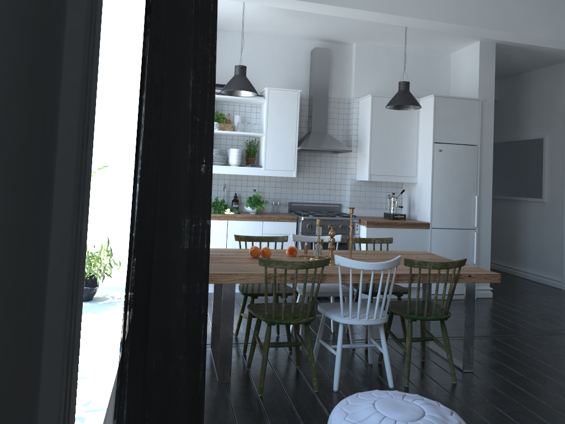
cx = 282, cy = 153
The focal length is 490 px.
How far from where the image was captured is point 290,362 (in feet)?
11.4

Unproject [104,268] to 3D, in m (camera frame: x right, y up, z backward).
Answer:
(-0.72, -0.46, -1.95)

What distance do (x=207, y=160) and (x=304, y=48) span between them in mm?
6011

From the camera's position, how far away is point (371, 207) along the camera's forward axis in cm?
621

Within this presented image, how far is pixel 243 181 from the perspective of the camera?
19.7 ft

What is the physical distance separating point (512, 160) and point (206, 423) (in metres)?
6.55

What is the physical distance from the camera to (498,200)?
7.89m

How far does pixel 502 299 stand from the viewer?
5759mm

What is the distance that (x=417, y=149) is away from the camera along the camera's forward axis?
5965 millimetres

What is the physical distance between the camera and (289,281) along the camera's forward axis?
9.95 ft

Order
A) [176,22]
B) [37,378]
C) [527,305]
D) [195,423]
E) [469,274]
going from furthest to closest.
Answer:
[527,305]
[469,274]
[37,378]
[195,423]
[176,22]

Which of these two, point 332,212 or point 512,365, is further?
point 332,212

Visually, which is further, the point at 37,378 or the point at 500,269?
the point at 500,269

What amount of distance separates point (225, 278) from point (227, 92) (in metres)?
2.48

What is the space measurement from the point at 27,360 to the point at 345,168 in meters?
5.86

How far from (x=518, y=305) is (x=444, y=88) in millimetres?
2818

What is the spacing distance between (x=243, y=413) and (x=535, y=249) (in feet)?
19.1

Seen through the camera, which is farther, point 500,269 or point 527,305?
point 500,269

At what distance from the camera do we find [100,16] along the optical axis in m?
0.74

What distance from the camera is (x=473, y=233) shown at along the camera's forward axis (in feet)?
18.8

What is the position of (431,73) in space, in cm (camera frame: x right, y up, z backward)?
(199, 108, -648)

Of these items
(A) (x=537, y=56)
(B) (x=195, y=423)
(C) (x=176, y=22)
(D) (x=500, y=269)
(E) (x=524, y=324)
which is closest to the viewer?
(C) (x=176, y=22)

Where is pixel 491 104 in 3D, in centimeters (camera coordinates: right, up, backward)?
(256, 61, -594)
